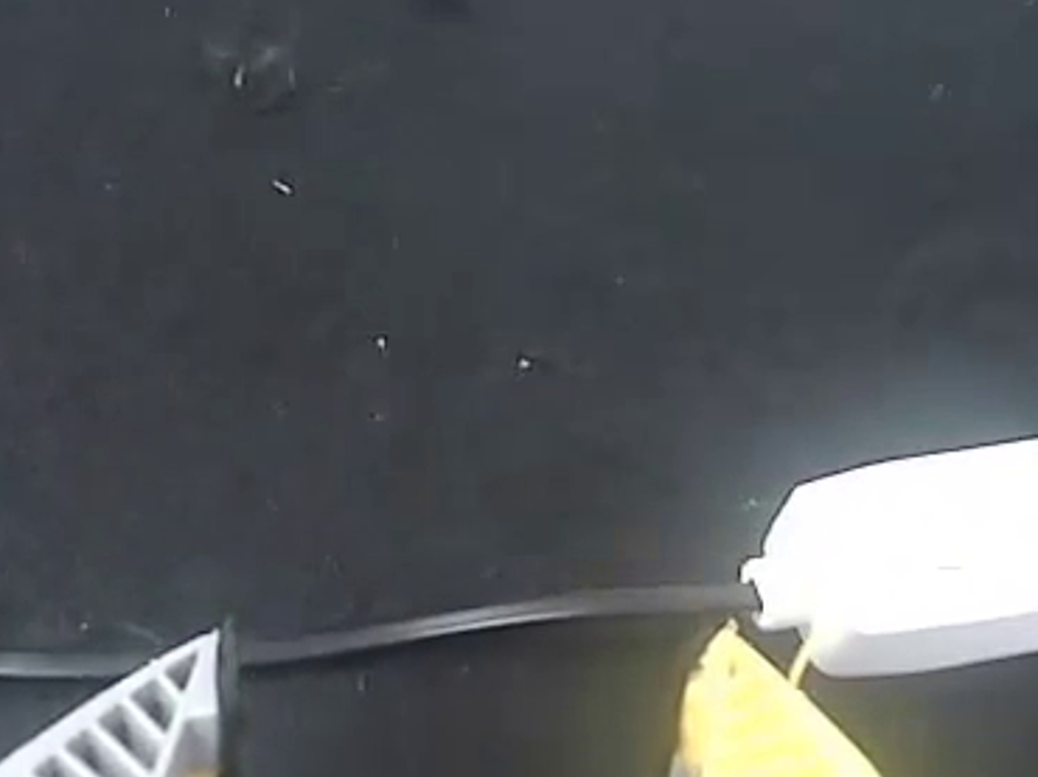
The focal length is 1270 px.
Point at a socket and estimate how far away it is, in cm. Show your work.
Position in the image: (952, 556)
Edge pixels: (923, 454), (959, 667)
Apparent span = sqrt((959 - 923)^2 + (667 - 454)^2) = 216 px
True span ≈ 3.5 cm
Distance from the camera = focal length * true span / apparent span = 1270 * 3.5 / 216 = 20.6 cm
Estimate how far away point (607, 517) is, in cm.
22.2
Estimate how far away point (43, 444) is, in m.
0.227
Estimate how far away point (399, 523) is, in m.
0.220
